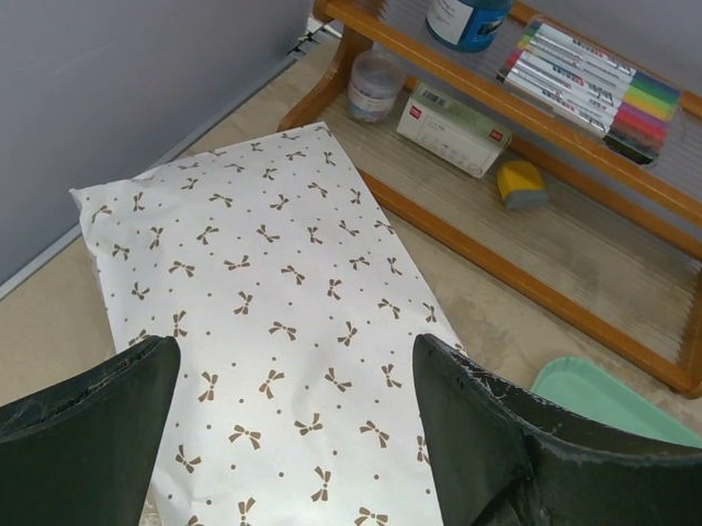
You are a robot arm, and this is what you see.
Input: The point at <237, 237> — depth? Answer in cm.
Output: 34.0 cm
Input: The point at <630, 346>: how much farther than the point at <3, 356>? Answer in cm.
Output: 11.0 cm
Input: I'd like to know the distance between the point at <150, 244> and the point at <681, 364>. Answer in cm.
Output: 51.7 cm
